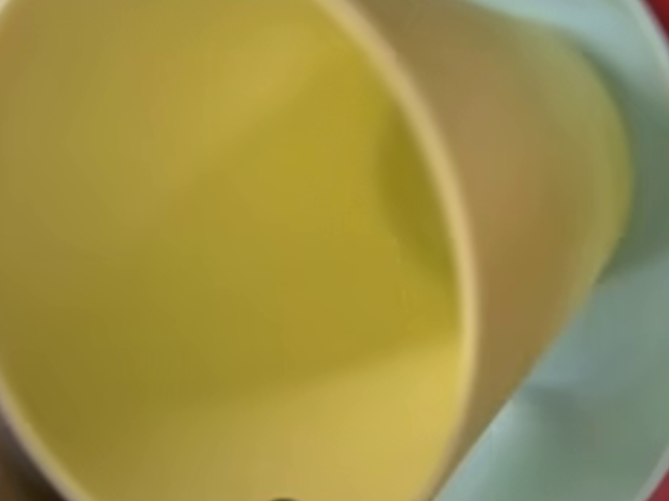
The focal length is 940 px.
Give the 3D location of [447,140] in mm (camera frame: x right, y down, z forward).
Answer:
(10, -10, 84)

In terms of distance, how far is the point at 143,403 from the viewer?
0.14m

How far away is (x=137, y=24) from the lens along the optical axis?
126mm

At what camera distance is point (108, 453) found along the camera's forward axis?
0.13 metres

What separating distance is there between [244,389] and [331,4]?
7.4cm

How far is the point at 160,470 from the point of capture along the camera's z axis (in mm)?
131

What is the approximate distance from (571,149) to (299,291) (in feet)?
0.18

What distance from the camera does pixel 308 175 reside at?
156mm

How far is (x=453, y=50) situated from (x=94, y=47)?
5.3 centimetres

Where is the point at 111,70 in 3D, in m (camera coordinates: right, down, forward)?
(-0.029, -0.024, 0.131)

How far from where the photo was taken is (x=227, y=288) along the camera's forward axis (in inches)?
5.91

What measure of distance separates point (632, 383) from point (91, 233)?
8.9cm

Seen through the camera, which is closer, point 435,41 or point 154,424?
point 435,41

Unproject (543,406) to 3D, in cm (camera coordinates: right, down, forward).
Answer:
(4.0, 2.9, 17.5)

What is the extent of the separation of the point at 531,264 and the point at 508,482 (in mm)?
76

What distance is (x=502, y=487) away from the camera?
163 millimetres

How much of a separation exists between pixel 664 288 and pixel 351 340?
5.2cm

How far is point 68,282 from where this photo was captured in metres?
0.14

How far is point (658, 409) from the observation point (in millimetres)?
135
